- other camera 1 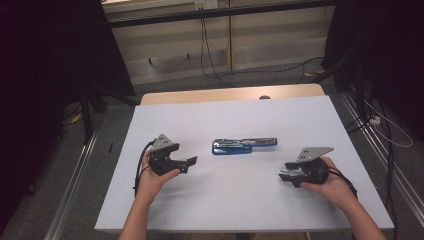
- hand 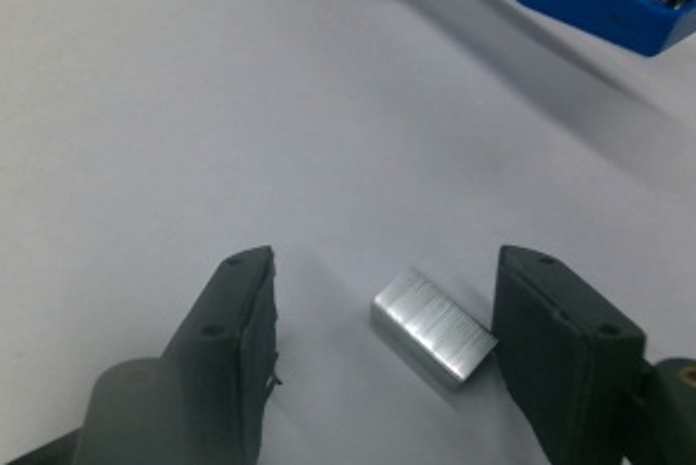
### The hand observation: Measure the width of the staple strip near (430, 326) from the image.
around 0.015 meters

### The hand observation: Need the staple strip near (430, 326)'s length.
around 0.025 meters

